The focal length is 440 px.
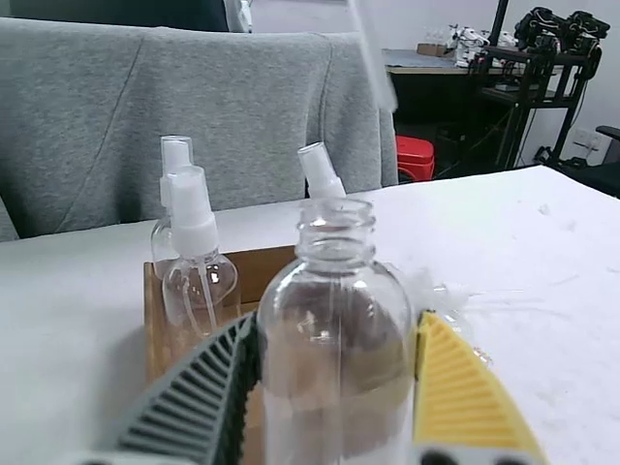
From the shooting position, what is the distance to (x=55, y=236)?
0.507m

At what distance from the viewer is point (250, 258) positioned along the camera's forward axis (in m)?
0.380

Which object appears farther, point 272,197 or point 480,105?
point 480,105

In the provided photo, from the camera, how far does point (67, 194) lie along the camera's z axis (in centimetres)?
51.3

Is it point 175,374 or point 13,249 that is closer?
point 175,374

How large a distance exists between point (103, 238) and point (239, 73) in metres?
0.245

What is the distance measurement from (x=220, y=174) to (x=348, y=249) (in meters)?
0.460

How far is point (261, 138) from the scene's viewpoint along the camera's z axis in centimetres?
54.2

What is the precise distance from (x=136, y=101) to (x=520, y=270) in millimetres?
436

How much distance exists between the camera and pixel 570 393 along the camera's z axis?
0.320 m

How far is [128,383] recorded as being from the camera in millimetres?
321

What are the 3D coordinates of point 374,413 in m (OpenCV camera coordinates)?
(0.016, 0.046, 0.112)

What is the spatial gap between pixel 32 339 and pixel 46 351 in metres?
0.024

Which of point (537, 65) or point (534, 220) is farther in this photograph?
point (537, 65)

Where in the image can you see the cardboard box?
[156,321]

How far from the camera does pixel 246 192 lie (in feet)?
1.879

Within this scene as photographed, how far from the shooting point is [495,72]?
1933 millimetres

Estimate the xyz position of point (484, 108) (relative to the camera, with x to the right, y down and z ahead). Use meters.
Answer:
(0.815, -0.594, 2.060)
